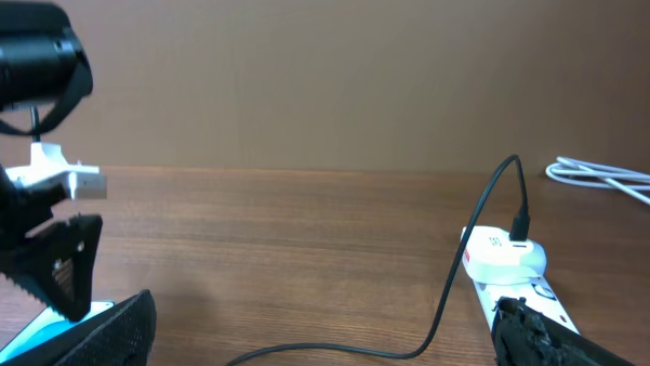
(1) Tell me how far into the scene the point at 269,291 sits, measured from the camera. Give it in cm.
Solution: 36.3 cm
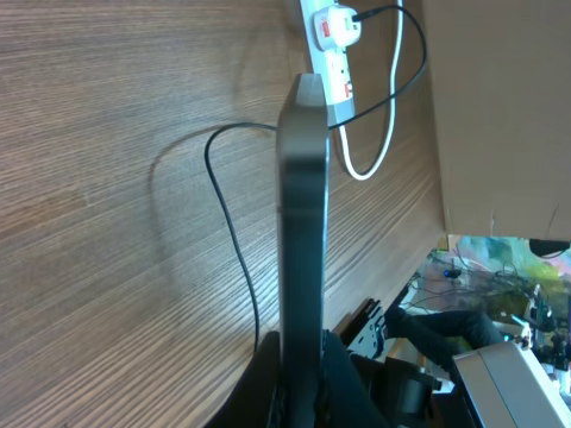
(2) Tell me how far into the scene the point at 421,252 sits, measured from the camera. Give it in cm.
Solution: 84.1 cm
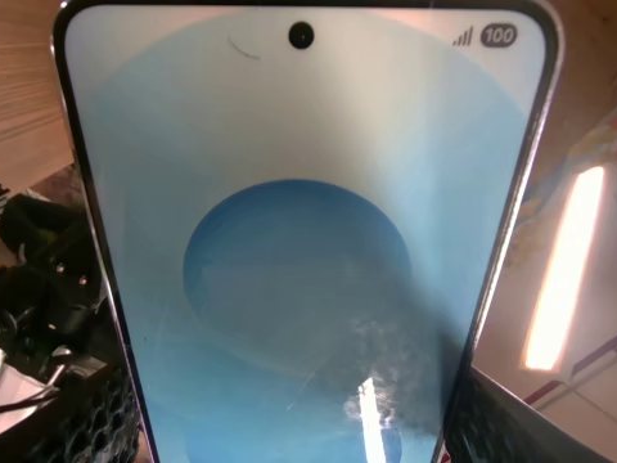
(3) Tell me how far into the scene the point at 516,175 sits, measured from the camera. Give it in cm.
Solution: 6.8 cm
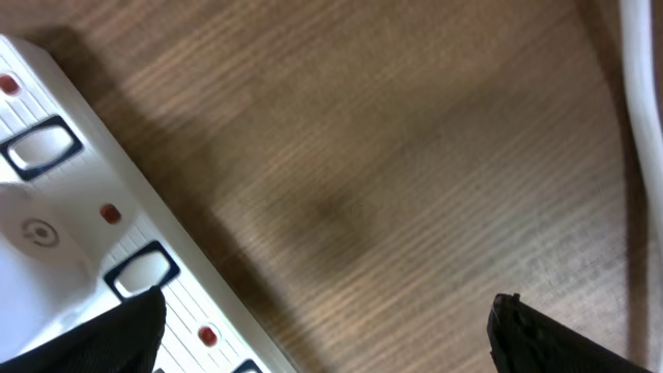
(4) Tell me how far into the scene the point at 106,174 sits, measured from the camera. Give it in cm.
Solution: 11.3 cm
